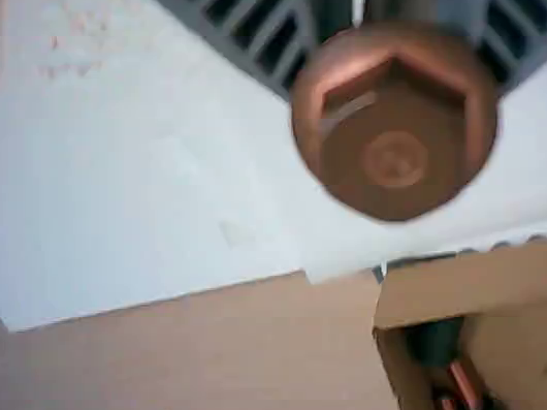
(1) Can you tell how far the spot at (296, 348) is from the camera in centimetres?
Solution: 34.6 cm, roughly.
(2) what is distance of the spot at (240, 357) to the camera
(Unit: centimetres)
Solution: The camera is 34.7 cm from the spot at (240, 357).
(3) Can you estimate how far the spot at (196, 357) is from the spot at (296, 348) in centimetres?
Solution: It's about 7.4 cm.
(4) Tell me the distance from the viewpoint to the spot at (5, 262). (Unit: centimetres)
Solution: Looks like 31.8 cm.
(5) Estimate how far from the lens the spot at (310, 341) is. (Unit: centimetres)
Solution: 34.5 cm or so.
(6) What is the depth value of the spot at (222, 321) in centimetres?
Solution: About 35.2 cm from the camera.
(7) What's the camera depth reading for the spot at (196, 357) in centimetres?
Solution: The spot at (196, 357) sits about 34.3 cm away.
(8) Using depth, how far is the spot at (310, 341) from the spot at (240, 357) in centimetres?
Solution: About 5.3 cm apart.
